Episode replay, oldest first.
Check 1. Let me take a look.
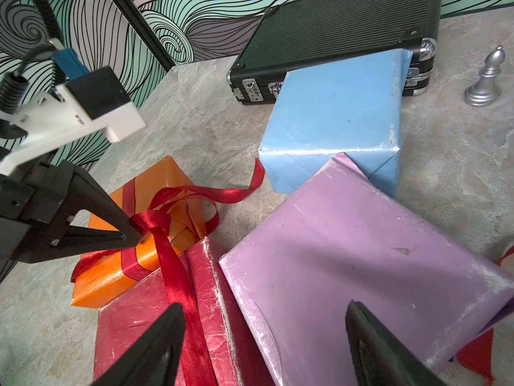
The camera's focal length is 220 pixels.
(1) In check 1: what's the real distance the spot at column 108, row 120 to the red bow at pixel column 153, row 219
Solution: 3.6 inches or so.
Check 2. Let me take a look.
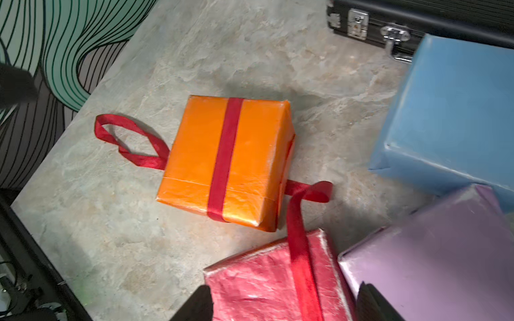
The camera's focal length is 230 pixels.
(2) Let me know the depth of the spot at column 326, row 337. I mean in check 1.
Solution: The spot at column 326, row 337 sits about 5.2 inches away.
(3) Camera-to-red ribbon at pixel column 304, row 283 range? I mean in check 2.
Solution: Depth: 7.9 inches.
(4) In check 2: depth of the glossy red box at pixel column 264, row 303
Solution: Approximately 8.3 inches.
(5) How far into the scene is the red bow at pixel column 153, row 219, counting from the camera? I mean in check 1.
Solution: It's roughly 8.5 inches from the lens.
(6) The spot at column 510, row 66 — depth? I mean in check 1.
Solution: The depth is 10.2 inches.
